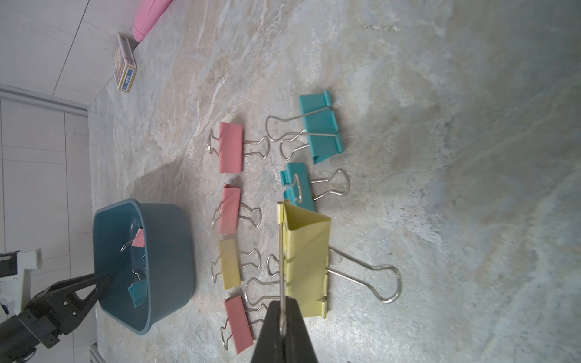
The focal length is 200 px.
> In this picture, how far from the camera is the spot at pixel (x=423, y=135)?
Approximately 135 mm
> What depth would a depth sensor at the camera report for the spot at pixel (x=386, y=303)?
Approximately 150 mm
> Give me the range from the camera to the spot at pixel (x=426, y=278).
Approximately 135 mm
